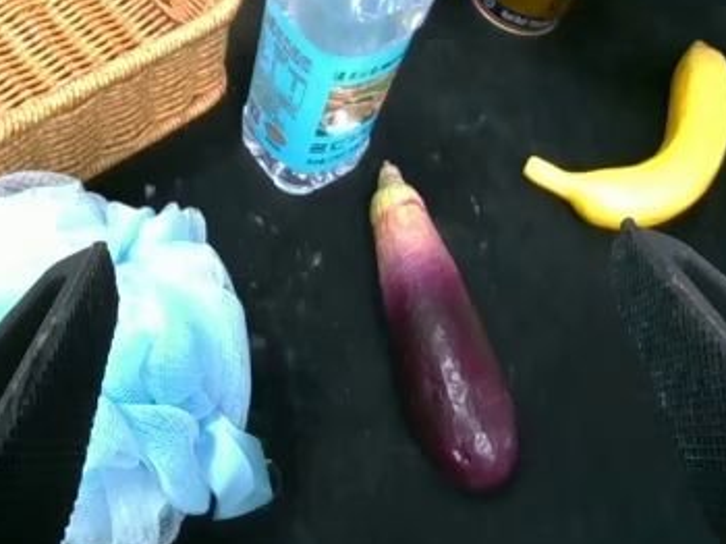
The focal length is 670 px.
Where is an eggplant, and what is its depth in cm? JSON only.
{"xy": [461, 412], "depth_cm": 28.3}
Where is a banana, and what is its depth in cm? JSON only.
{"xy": [646, 189], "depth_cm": 37.0}
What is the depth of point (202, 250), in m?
0.24
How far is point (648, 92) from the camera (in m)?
0.44
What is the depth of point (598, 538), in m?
0.30
